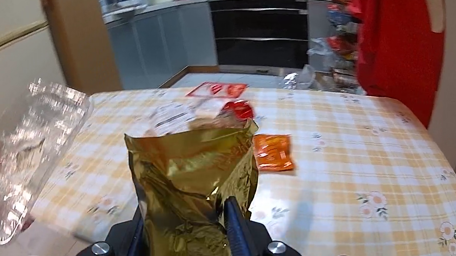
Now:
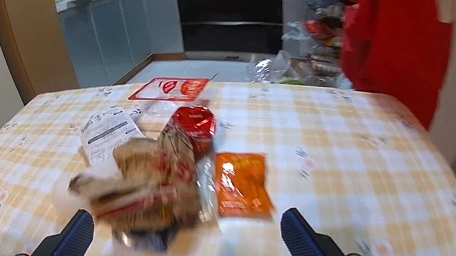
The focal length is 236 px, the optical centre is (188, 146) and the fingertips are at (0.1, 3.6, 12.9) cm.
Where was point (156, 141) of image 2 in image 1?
[216, 119]
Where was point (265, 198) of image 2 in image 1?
[290, 162]
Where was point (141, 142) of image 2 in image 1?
[205, 120]
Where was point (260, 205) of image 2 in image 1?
[287, 166]
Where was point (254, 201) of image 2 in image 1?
[282, 163]
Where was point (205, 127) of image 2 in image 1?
[248, 115]
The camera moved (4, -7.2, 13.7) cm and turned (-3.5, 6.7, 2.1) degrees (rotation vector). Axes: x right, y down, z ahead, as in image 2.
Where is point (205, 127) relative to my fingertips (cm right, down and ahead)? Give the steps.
In image 1: (248, 115)
Lens distortion: small
Without the rotation = (248, 115) rotated by (3.5, -6.7, -2.1) degrees = (218, 99)
Parallax in y = 99 - 127 = -28 px
Pixels from centre = 99 - 146 = -47 px
Depth = (focal length * move down - pixels from centre * move ahead) / parallax = (236 * (-7.2) - (-47) * 13.7) / (-28) = (-1699.2 - (-643.9)) / (-28) = -1055.3 / (-28) = 37.7 cm
Right of the camera ≈ 2.8 cm
Down from the camera ≈ -3.2 cm
From the fingertips = (right, down, depth) - fingertips = (2.8, -3.2, 37.7) - (0.1, 3.6, 12.9) = (2.7, -6.8, 24.8) cm
Between the fingers? no
